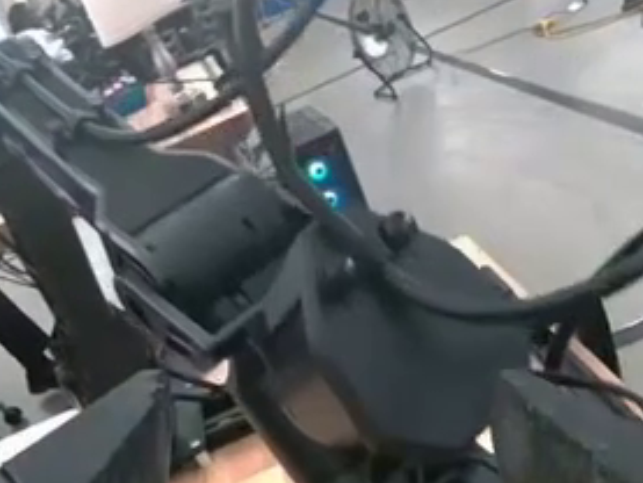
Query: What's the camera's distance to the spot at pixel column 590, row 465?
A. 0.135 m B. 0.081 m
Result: B.
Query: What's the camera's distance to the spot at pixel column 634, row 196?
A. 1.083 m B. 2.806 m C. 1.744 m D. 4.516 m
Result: B.
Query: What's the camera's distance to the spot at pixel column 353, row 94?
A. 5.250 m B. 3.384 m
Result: A.
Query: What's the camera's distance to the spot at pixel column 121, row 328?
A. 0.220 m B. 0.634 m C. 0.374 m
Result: B.
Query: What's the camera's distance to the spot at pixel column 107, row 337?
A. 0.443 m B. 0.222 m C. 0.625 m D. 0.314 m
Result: C.
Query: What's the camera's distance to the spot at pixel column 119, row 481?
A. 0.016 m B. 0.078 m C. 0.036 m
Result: B.
